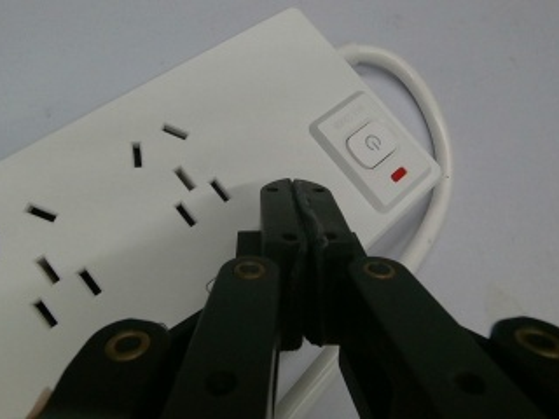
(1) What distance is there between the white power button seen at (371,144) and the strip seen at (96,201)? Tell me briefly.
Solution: My estimate is 8.7 cm.
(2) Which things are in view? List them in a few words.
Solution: Power strip, cable, gripper
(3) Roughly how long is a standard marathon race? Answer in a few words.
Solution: About 42 kilometres
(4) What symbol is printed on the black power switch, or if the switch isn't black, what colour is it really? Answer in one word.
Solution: White
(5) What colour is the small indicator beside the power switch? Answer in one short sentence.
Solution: The small indicator is red.
